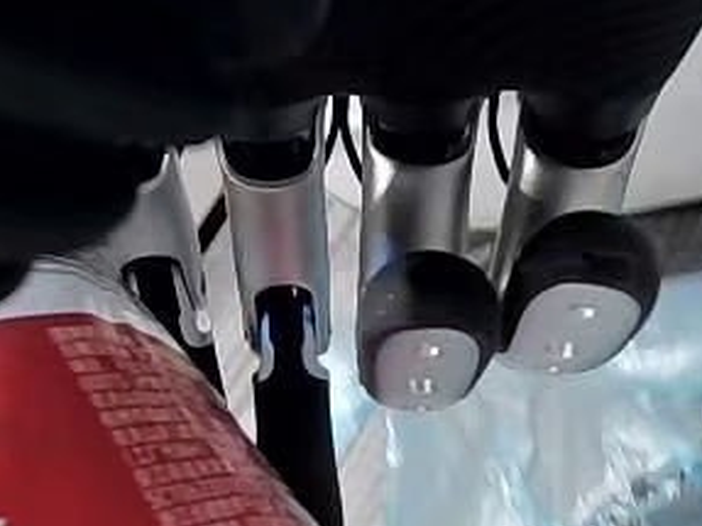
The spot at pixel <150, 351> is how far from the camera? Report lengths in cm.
9.5 cm

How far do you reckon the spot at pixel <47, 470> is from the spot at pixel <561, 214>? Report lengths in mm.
77 mm

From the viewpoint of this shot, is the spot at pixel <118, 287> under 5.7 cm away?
nope

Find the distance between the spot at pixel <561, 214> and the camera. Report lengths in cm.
11.0 cm

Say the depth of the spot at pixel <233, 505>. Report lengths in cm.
7.7 cm

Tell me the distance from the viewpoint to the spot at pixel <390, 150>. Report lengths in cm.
11.2 cm

